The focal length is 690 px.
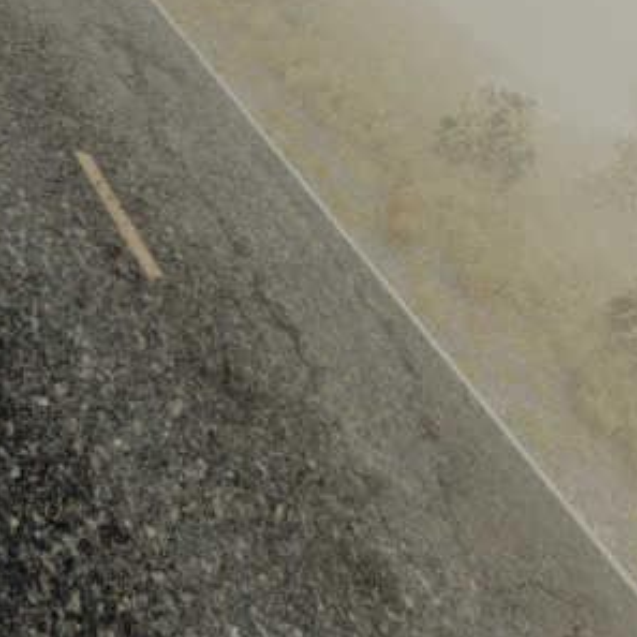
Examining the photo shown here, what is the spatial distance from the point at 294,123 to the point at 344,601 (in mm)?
8330

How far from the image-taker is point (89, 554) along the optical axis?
4.27 meters

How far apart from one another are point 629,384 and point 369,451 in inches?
221

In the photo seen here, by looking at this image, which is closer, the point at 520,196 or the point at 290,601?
the point at 290,601

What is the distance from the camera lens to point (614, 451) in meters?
9.83

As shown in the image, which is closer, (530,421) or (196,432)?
(196,432)

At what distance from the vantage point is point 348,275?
847 centimetres

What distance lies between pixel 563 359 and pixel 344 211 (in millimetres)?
3964

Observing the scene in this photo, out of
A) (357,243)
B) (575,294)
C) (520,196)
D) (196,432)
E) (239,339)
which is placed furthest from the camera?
(520,196)

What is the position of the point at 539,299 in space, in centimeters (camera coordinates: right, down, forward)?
(397, -44, 1271)

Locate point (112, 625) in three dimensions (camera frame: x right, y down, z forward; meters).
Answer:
(-1.16, 1.67, 4.10)

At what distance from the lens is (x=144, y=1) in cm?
1101

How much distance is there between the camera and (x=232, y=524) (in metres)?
4.99

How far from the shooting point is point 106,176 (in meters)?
6.80

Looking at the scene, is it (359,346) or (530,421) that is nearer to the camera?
(359,346)

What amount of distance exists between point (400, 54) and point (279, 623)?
55.7 feet

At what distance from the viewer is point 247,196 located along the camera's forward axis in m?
8.30

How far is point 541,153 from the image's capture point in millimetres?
19490

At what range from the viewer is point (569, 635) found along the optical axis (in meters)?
6.36

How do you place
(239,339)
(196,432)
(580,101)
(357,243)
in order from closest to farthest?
(196,432), (239,339), (357,243), (580,101)

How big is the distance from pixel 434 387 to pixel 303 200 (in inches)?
122

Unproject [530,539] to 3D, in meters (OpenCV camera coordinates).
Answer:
(1.98, 2.00, 6.99)
